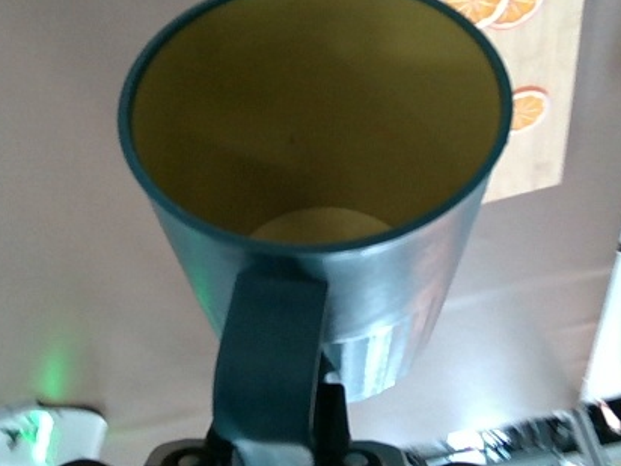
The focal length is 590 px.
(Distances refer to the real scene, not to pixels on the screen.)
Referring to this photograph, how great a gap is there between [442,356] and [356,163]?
967 millimetres

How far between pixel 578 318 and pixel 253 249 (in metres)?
1.064

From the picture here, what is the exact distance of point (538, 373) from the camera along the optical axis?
4.055 feet

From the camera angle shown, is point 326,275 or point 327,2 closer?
point 326,275

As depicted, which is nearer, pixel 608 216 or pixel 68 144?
pixel 68 144

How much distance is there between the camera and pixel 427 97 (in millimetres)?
153

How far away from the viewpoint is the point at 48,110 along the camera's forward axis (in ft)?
1.711

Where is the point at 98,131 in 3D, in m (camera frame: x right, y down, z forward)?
(-0.199, -0.095, 0.550)

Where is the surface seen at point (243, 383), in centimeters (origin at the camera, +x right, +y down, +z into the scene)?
(-1.2, 2.7, 10.5)

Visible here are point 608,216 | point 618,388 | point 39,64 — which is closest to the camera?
point 39,64

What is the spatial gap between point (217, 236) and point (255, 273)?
0.035 ft

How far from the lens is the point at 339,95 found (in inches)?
6.62

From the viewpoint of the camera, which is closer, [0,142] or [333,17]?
[333,17]

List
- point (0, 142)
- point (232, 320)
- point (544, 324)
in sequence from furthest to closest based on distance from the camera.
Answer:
point (544, 324)
point (0, 142)
point (232, 320)

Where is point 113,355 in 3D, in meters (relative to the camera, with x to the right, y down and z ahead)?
(-0.306, 0.190, 0.919)

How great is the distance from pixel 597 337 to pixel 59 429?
1.006 metres

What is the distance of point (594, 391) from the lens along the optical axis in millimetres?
1381

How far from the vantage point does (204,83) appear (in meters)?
0.151

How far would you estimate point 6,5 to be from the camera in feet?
1.433

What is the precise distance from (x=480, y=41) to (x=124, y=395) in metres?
1.052

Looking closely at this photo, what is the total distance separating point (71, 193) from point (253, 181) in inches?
19.03

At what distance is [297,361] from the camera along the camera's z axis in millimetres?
104

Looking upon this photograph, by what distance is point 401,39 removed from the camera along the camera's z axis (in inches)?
5.80
